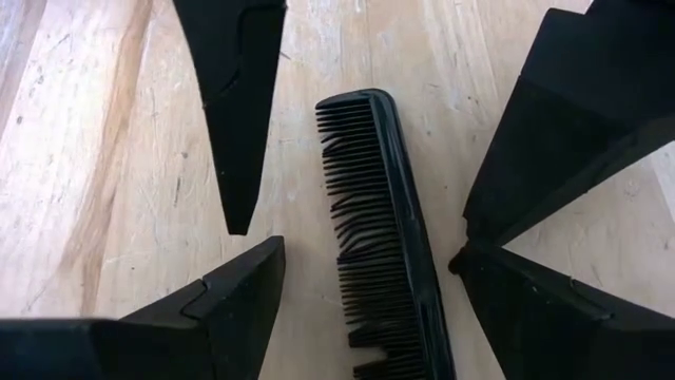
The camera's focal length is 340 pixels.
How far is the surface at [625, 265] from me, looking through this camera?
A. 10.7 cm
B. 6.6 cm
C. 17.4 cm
A
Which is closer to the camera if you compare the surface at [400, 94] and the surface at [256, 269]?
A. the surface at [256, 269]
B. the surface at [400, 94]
A
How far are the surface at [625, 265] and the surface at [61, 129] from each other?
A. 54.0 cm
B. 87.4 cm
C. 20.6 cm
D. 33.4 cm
C
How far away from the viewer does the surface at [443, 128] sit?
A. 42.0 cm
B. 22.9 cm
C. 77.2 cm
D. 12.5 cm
D
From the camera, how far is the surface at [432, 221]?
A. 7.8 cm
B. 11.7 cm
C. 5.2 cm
B
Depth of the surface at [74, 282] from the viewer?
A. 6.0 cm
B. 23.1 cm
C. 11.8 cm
C
